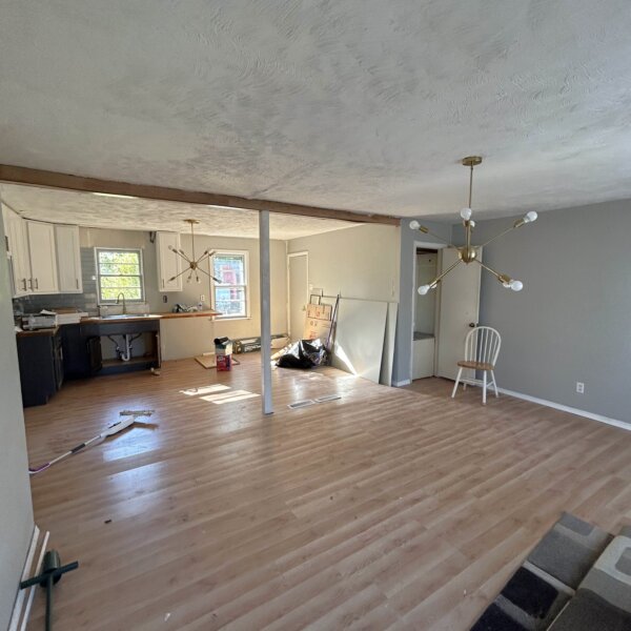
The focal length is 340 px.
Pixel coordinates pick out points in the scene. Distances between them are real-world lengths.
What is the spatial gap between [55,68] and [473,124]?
1967 mm

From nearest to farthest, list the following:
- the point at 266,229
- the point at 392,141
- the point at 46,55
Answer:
the point at 46,55 < the point at 392,141 < the point at 266,229

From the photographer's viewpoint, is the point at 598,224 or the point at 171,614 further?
the point at 598,224

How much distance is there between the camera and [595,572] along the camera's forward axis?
1.79 meters

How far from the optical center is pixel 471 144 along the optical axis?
2104 mm

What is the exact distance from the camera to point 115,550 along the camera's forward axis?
1.97 metres

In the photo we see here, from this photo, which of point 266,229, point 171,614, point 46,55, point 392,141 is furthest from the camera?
point 266,229

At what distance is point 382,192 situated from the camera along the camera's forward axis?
3344 millimetres

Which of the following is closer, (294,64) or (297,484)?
(294,64)

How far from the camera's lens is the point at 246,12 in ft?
3.49

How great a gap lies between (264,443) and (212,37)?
302 cm

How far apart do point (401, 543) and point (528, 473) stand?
1.40 m

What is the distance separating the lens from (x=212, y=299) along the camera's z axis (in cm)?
703

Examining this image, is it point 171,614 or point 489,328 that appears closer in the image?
point 171,614

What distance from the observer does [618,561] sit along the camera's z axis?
6.09 feet

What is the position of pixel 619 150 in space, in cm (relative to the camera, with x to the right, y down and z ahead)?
(201, -109, 222)

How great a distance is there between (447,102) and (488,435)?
305 cm

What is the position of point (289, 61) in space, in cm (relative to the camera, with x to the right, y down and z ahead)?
(-10, -98, 130)

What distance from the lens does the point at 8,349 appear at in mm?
1804

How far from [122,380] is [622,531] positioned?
19.3 feet

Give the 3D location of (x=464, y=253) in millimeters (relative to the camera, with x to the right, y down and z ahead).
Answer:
(1129, -467, 2551)

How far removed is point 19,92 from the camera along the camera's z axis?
150cm

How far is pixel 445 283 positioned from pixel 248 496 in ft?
13.6
